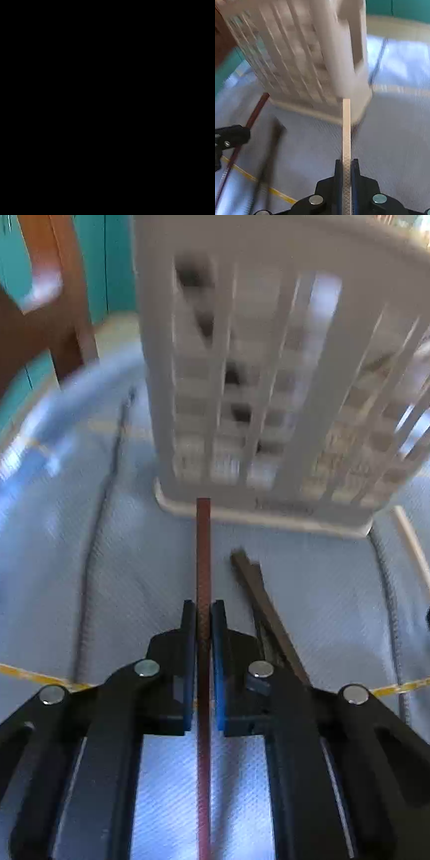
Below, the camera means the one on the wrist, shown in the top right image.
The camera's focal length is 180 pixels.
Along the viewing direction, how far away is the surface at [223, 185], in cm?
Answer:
It's about 16.7 centimetres away.
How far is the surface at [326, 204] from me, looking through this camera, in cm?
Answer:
That's 7.5 centimetres.
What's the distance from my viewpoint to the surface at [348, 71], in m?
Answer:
The camera is 0.143 metres from the surface at [348, 71].
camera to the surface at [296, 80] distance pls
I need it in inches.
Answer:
It's roughly 6.9 inches from the lens.
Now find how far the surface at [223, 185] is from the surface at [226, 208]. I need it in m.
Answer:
Straight line: 0.028 metres.
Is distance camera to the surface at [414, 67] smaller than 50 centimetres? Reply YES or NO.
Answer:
YES
